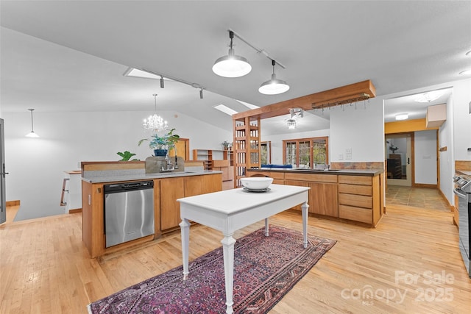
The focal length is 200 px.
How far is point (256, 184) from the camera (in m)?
2.021
